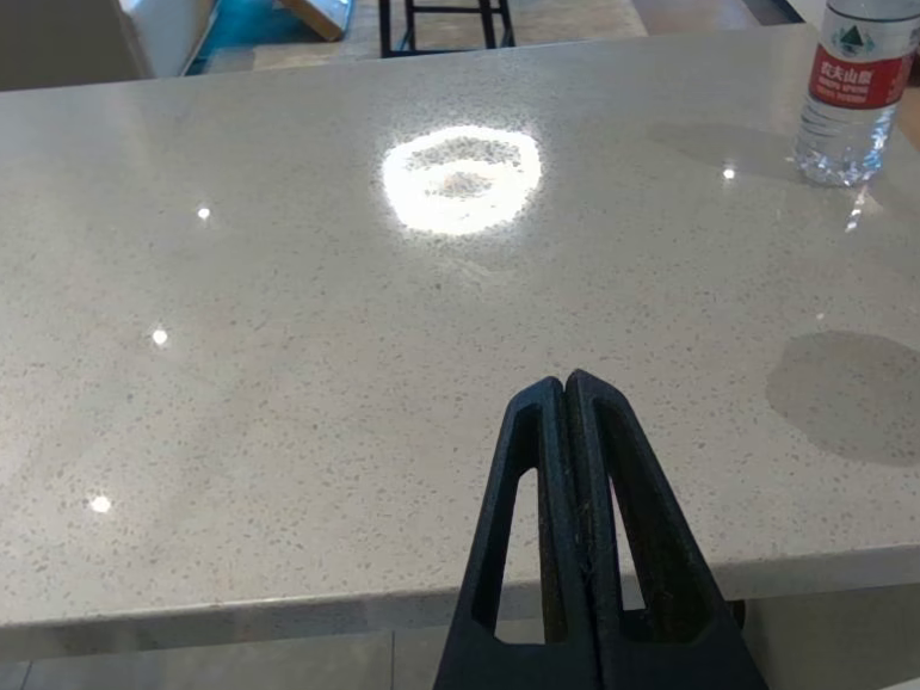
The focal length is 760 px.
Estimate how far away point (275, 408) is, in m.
0.436
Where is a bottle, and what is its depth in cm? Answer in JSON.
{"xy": [849, 158], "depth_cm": 53.3}
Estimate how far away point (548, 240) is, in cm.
52.9
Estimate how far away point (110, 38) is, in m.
2.051
